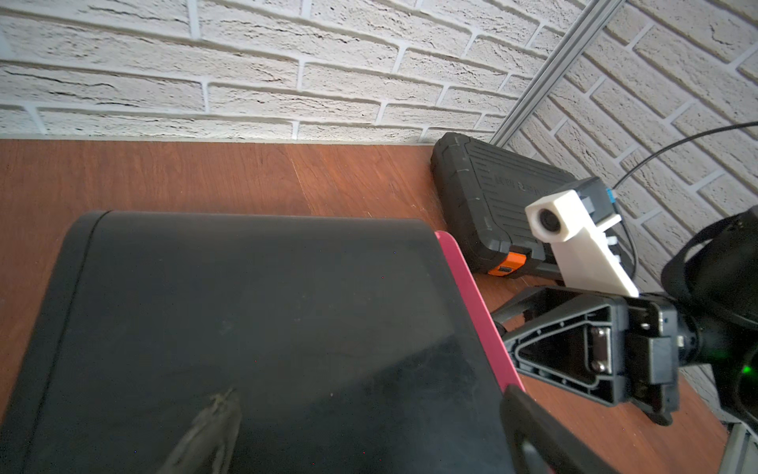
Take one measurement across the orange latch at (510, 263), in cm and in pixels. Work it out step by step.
Real size: about 5.0 cm
Edge pixels: (497, 276), (521, 254)
Size in pixels = sqrt((521 - 497)^2 + (276 - 254)^2) = 33 px
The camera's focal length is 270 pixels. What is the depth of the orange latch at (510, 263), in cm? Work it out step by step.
Distance from the camera = focal length * real size / size in pixels = 270 * 5.0 / 33 = 40.9 cm
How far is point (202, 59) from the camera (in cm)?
34.6
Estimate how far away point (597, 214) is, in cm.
21.9
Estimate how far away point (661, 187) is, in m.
0.521
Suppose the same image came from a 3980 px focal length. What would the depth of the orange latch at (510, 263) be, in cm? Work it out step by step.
Distance from the camera = focal length * real size / size in pixels = 3980 * 5.0 / 33 = 603.0 cm
